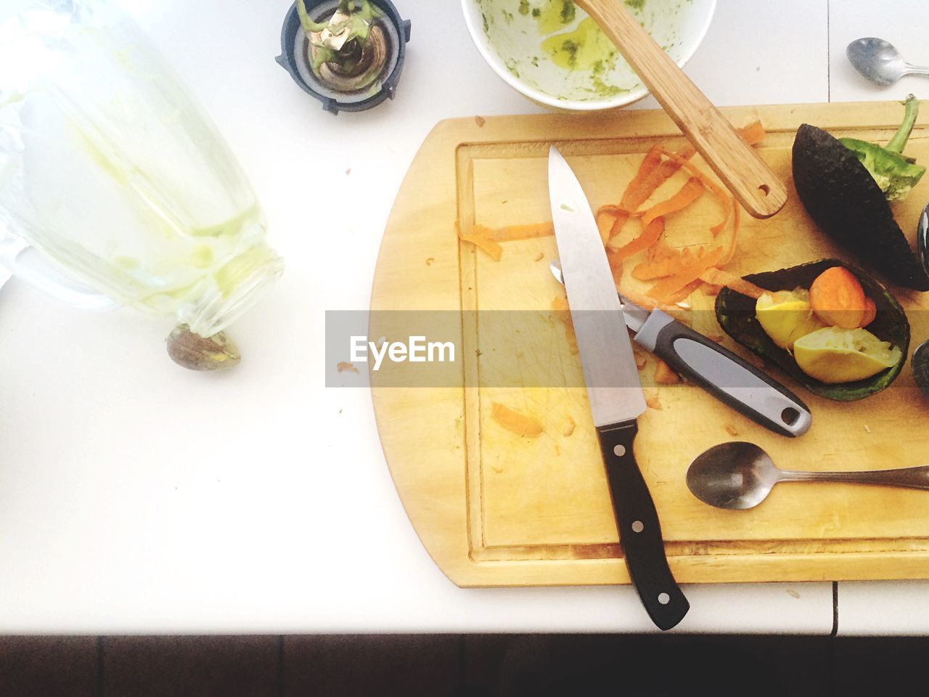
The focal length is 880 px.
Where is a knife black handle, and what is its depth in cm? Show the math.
Pixel: (639, 527)
Edges: (611, 425), (669, 627)
Apparent size = sqrt((669 - 611)^2 + (627 - 425)^2) = 210 px
True size ≈ 12.3 cm
Distance = focal length * true size / apparent size = 880 * 12.3 / 210 = 51.5 cm
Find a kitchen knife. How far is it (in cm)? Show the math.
Pixel: (611, 391)
Edges: (556, 149), (663, 626)
Apparent size = sqrt((663 - 556)^2 + (626 - 149)^2) = 489 px
True size ≈ 29.6 cm
Distance = focal length * true size / apparent size = 880 * 29.6 / 489 = 53.3 cm
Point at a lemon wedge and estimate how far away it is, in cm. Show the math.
Pixel: (843, 355)
Edges: (793, 354), (900, 355)
Apparent size = sqrt((900 - 793)^2 + (355 - 354)^2) = 107 px
True size ≈ 6.1 cm
Distance = focal length * true size / apparent size = 880 * 6.1 / 107 = 50.2 cm
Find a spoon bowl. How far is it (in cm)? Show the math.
Pixel: (733, 476)
Edges: (687, 480), (779, 472)
Apparent size = sqrt((779 - 687)^2 + (480 - 472)^2) = 92 px
True size ≈ 5.5 cm
Distance = focal length * true size / apparent size = 880 * 5.5 / 92 = 52.6 cm
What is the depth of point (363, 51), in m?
0.563
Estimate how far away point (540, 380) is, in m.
0.547
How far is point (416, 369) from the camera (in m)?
0.549
